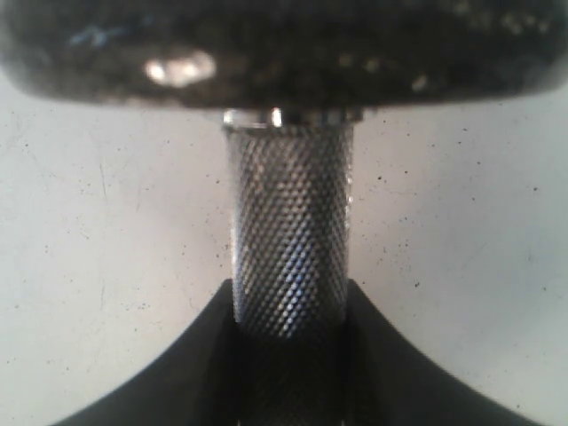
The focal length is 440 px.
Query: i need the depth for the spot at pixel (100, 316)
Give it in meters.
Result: 0.166
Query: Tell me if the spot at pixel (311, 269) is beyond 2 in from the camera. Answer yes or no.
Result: Yes
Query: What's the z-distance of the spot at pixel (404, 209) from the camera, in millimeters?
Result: 169
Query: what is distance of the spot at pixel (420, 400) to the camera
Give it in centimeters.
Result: 6.5
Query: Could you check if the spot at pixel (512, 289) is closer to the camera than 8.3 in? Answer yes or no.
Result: Yes
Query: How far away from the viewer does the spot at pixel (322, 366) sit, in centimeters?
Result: 8.9
